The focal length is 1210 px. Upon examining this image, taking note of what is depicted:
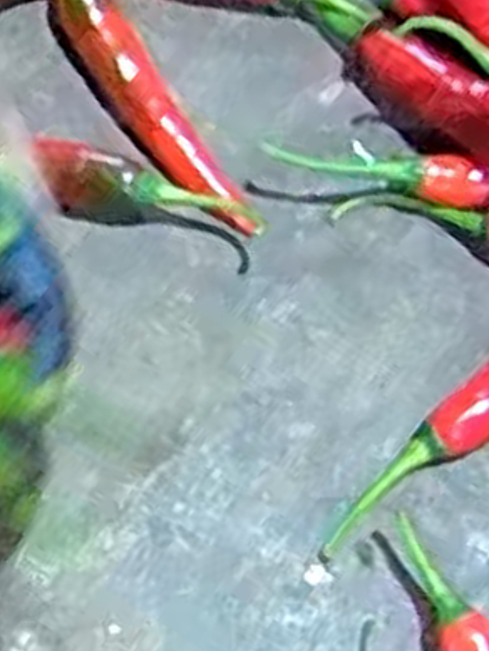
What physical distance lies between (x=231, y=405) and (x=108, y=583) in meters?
0.071

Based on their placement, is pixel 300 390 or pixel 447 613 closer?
pixel 447 613

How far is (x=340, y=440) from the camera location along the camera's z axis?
1.294ft

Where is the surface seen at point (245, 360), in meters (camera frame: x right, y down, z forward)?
(0.000, 0.012, 0.403)

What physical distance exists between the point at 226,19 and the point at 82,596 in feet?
0.698

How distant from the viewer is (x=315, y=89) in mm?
441

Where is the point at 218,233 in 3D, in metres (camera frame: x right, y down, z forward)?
(-0.009, -0.031, 0.415)

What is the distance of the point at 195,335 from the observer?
404 millimetres

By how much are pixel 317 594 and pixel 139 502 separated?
0.064 meters

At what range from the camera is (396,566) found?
381 mm

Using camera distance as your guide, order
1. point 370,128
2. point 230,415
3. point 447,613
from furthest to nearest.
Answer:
point 370,128 → point 230,415 → point 447,613

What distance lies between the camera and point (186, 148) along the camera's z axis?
41.7 cm

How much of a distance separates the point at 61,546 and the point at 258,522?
2.49 inches

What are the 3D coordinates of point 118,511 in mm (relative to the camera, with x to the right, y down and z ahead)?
(-40, 59, 382)

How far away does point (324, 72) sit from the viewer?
1.452ft

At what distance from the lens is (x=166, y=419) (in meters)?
0.394

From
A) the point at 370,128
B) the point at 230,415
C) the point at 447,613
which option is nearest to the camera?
the point at 447,613

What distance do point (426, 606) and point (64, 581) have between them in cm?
11.4

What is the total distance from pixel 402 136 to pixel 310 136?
1.26 inches

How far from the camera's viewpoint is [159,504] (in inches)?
15.11

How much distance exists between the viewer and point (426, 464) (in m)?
0.390
